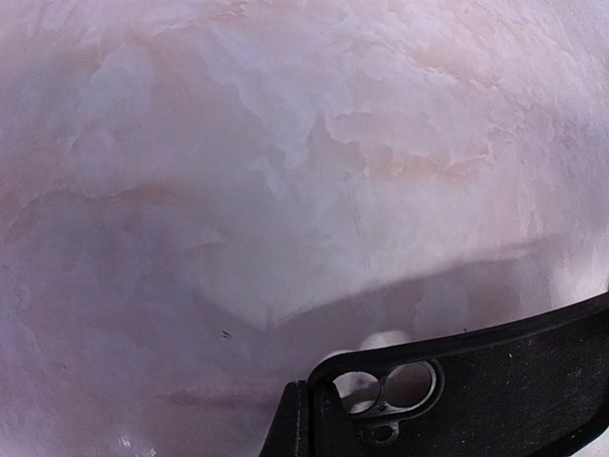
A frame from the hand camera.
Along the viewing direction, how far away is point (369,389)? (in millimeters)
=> Estimated at 104 mm.
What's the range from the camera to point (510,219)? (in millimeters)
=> Roughly 131 mm.
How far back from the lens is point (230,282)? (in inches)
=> Somewhere near 3.9 in.
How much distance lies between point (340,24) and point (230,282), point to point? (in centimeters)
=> Close to 10.7 cm.
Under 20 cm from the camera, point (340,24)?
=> yes
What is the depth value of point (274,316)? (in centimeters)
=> 10.2 cm from the camera.
